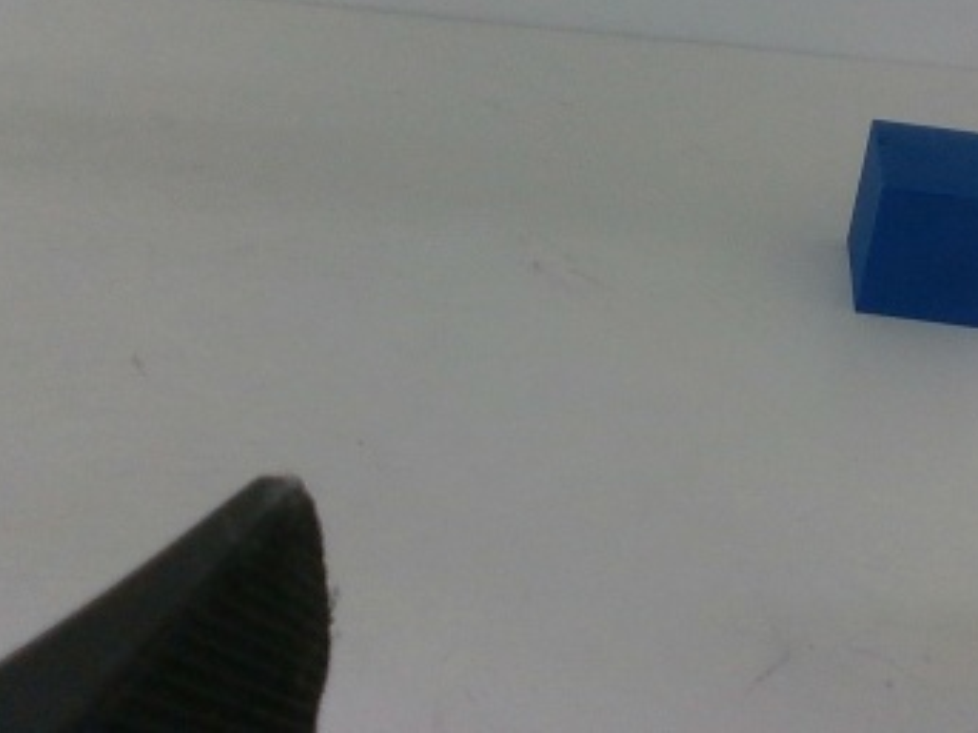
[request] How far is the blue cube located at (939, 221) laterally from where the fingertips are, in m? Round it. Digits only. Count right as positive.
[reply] +0.09
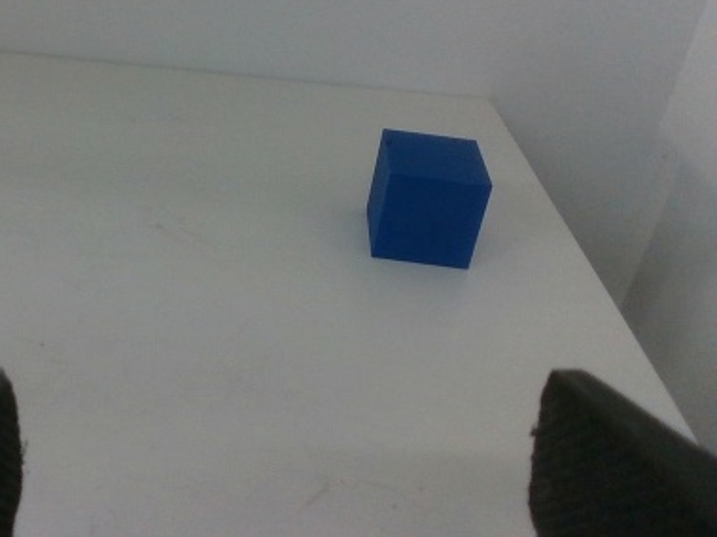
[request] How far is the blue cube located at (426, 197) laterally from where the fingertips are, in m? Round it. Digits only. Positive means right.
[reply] +0.09
